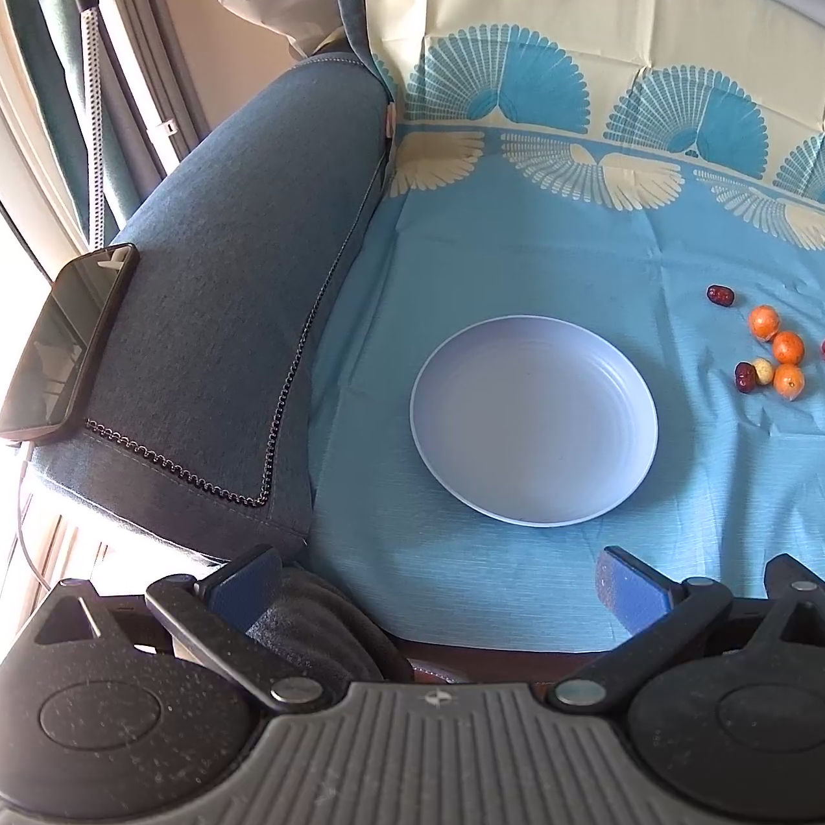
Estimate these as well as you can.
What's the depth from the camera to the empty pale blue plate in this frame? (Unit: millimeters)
383 mm
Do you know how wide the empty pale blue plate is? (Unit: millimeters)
197 mm
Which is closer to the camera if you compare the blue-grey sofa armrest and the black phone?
The black phone
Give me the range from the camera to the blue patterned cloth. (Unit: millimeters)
494 mm
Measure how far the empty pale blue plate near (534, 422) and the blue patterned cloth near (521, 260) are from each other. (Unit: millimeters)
210 mm
